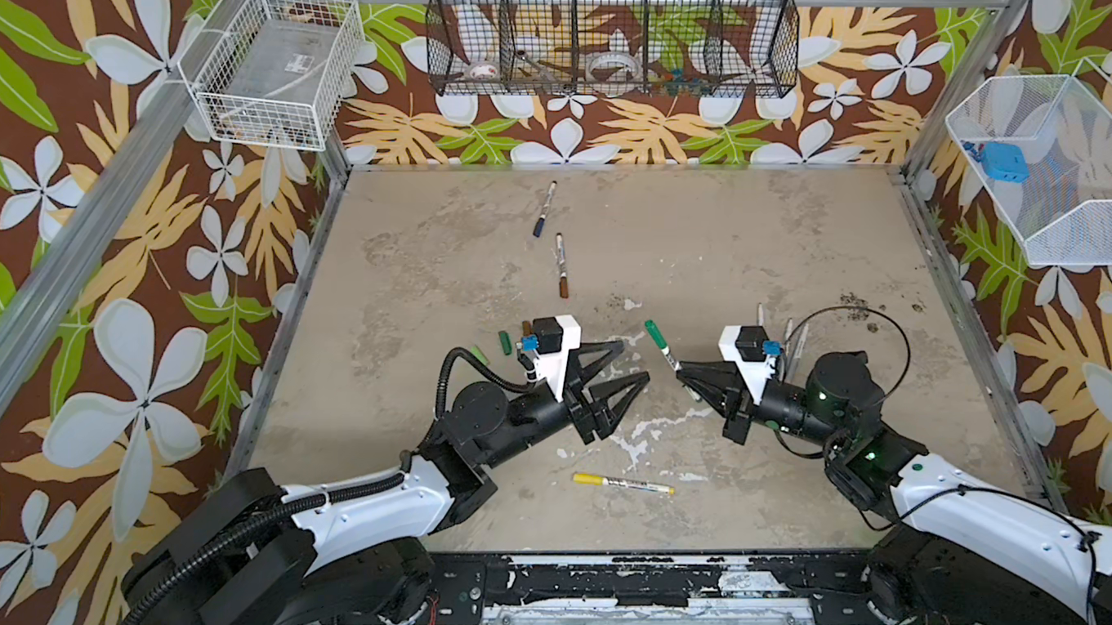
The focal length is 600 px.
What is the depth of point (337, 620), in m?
0.734
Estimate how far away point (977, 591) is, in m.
0.571
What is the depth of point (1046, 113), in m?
0.884
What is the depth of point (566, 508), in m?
0.833
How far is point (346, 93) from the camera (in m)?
1.127
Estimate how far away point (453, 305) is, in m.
1.027
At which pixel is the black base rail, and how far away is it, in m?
(542, 590), 0.763 m
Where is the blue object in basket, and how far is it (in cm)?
(1002, 162), 86.9 cm
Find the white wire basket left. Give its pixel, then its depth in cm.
(272, 64), 87.2 cm
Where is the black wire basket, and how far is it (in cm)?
(506, 28), 97.6 cm
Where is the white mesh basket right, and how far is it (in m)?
(1083, 176), 0.821 m
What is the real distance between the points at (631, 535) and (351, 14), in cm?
86.7
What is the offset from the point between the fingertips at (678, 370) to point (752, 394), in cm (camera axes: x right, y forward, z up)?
7.4, -7.8, -0.8
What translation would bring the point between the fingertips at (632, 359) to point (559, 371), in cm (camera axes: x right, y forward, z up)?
-8.5, -7.0, 0.3
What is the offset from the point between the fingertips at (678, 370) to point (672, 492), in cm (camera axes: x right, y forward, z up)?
0.2, 7.6, -18.7
